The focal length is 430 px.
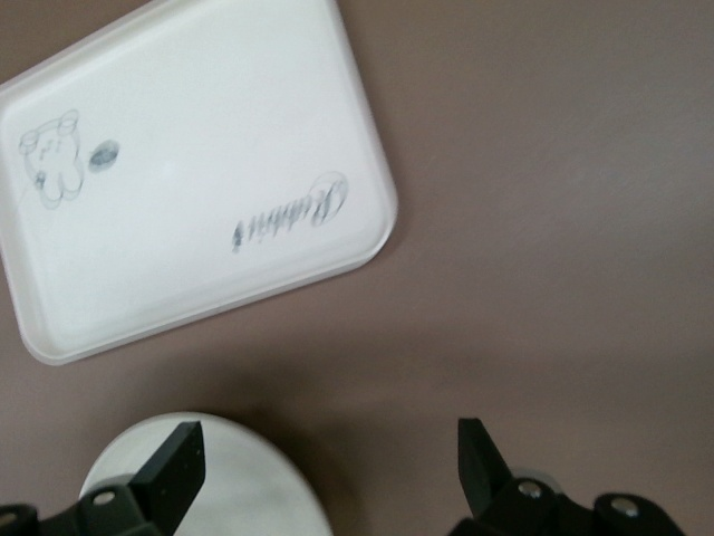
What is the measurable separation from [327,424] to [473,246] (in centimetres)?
14.5

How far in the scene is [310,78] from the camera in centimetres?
27.7

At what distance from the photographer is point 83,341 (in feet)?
1.069

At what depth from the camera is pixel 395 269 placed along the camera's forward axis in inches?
10.52

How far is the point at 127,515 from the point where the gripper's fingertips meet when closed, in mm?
79

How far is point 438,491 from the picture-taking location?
25.9 cm

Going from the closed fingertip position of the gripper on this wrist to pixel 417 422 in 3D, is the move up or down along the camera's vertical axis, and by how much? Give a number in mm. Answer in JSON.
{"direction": "down", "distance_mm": 33}

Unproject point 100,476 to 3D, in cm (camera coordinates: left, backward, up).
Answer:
(17.8, -29.4, -14.2)

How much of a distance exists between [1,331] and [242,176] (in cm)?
25.0

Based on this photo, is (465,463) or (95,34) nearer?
(465,463)

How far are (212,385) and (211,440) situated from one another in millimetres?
36

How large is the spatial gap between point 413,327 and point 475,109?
136mm

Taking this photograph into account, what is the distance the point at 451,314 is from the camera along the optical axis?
0.848 feet

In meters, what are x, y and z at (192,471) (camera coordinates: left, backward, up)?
(0.054, -0.138, -0.065)

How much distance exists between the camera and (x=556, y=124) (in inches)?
9.64

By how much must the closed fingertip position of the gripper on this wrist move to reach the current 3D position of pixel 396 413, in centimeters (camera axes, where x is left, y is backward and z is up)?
(-3.3, -10.2, -2.9)

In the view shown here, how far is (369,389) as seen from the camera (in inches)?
10.64

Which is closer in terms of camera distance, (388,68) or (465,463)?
(465,463)

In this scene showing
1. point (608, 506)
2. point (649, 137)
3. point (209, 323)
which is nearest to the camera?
point (608, 506)

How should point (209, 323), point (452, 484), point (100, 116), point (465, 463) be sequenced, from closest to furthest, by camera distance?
point (465, 463) < point (452, 484) < point (209, 323) < point (100, 116)

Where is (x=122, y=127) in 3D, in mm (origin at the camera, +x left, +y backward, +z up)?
(177, -318, 105)

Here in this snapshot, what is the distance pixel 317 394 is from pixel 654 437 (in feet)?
0.632

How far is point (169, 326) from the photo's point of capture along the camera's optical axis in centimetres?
30.6

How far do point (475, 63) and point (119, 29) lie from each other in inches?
10.34

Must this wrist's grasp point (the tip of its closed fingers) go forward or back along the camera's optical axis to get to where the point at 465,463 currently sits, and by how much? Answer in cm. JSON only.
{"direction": "back", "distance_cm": 2.7}

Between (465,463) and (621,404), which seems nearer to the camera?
(465,463)

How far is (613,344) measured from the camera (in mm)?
236
